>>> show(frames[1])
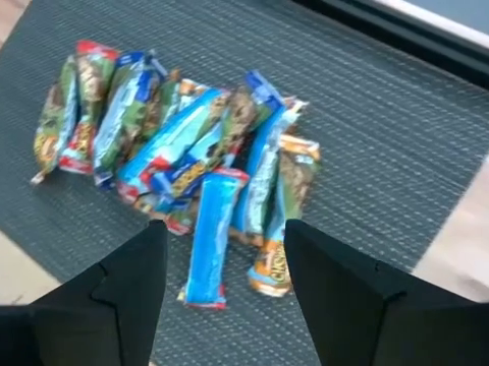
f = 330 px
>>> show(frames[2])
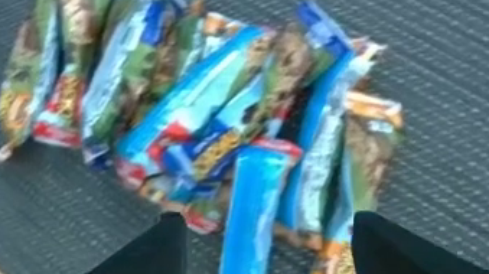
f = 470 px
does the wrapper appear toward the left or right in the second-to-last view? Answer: left
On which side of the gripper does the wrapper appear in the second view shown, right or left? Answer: left
